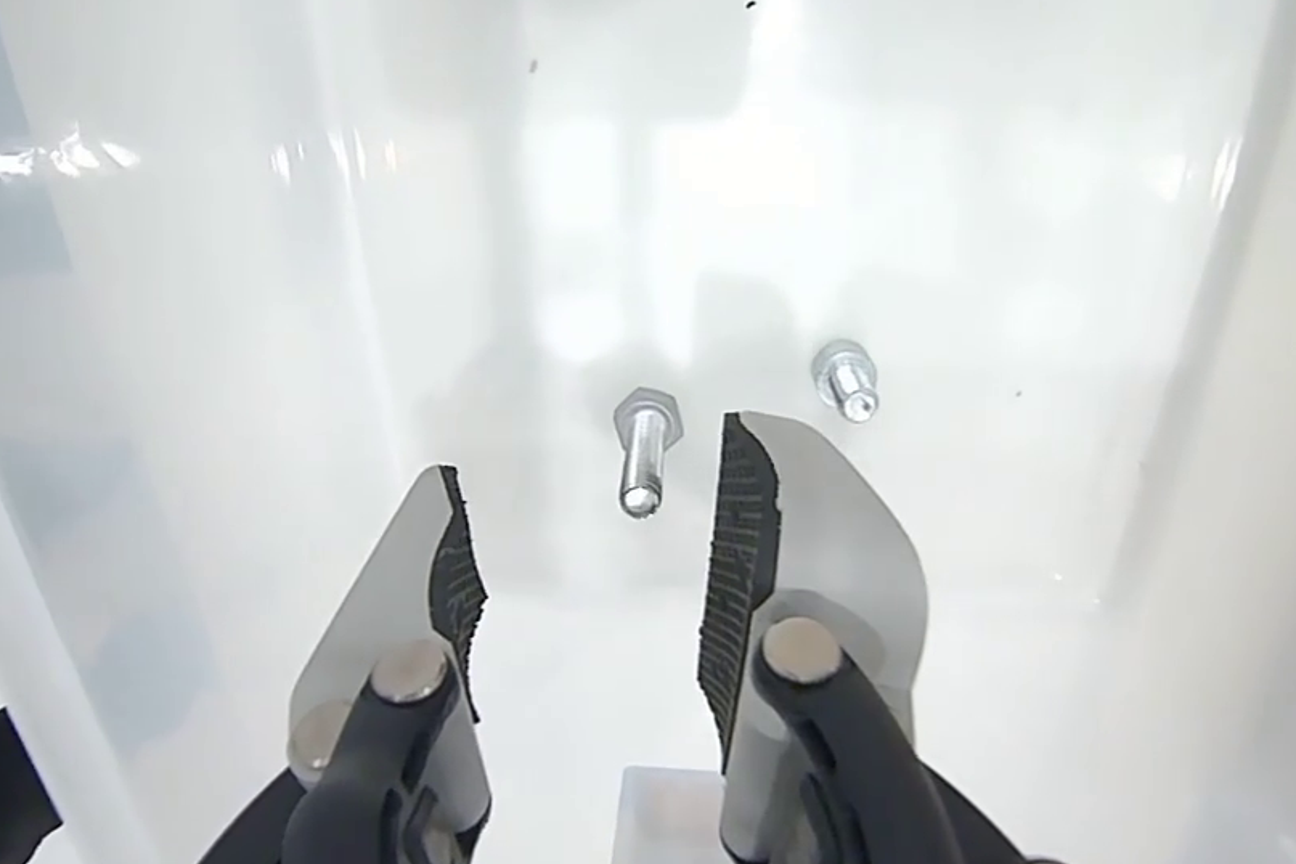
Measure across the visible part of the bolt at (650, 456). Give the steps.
Actual size: about 2.8 cm
Edges: (645, 387), (655, 512)
Size in pixels = sqrt((655 - 645)^2 + (512 - 387)^2) = 125 px
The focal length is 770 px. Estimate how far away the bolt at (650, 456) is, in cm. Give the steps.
Distance = focal length * actual size / size in pixels = 770 * 2.8 / 125 = 17.2 cm
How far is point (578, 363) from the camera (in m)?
0.167
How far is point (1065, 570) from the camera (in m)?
0.185
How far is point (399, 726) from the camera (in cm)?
8.2
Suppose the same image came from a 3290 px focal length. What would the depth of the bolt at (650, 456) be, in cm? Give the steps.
Distance = focal length * actual size / size in pixels = 3290 * 2.8 / 125 = 73.7 cm
